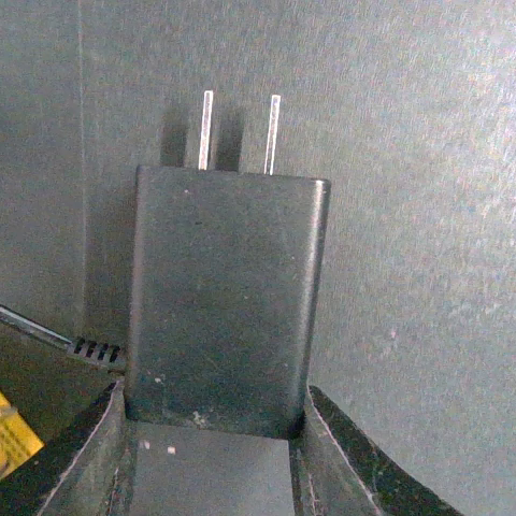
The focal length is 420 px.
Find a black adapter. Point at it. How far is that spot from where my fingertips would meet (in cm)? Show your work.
Where the fingertips would meet: pixel (214, 407), depth ≈ 9.6 cm
Black adapter: pixel (228, 242), depth ≈ 7.6 cm
Forward = object depth - fingertip depth = 7.6 - 9.6 = -2.0 cm
Right of the fingertips ≈ 0.2 cm
Down from the fingertips ≈ -3.6 cm
Straight-line distance = sqrt(forward^2 + right^2 + down^2) = sqrt((-2.0)^2 + 0.2^2 + (-3.6)^2) = 4.1 cm
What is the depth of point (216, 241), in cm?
7.6
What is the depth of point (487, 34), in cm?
8.8
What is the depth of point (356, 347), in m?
0.102
